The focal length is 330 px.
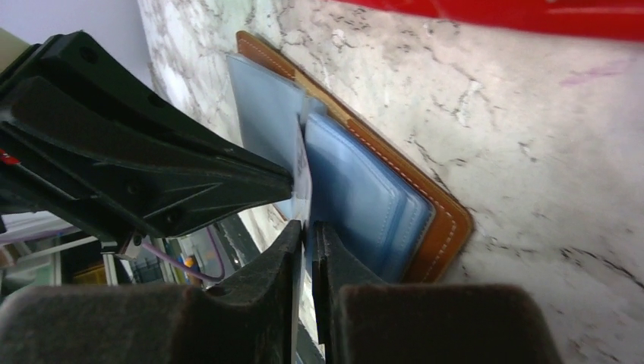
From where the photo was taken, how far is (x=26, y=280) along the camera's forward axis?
2192 mm

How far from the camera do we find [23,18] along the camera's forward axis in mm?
513

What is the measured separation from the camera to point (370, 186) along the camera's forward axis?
116 mm

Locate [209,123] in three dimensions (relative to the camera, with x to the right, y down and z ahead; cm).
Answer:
(-11.9, -6.3, 34.2)

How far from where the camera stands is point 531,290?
0.08 meters

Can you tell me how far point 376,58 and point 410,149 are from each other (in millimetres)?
32

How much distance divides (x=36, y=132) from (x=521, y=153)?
16.0cm

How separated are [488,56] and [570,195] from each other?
0.04 m

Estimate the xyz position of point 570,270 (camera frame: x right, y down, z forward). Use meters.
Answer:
(0.056, 0.019, 0.074)

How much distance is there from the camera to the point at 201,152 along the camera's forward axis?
16.4 cm

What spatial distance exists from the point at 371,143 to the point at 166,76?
0.49 m

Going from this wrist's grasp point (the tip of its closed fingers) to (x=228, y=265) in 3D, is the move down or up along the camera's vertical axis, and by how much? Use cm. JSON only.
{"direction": "down", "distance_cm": 9.9}

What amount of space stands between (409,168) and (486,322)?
79mm

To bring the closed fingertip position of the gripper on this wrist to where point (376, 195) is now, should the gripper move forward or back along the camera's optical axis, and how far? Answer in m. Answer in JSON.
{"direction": "back", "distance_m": 0.035}

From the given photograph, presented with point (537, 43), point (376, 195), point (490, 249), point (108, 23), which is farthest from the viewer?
point (108, 23)

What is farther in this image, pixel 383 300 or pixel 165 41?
pixel 165 41

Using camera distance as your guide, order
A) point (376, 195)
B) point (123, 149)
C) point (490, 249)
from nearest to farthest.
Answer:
point (490, 249)
point (376, 195)
point (123, 149)

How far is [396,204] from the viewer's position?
0.352 ft

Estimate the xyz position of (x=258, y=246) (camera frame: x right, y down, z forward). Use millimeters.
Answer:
(-62, 59, 310)

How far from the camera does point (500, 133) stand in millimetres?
79

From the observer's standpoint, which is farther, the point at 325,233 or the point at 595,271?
the point at 325,233

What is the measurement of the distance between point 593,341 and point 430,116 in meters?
0.07

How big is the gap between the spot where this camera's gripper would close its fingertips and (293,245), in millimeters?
36

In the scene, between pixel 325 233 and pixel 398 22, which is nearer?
pixel 398 22

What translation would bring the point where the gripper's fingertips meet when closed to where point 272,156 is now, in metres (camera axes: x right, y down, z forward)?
(-0.023, -0.034, 0.037)

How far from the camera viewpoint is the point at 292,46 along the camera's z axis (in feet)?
0.50

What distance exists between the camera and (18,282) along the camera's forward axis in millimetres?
2179
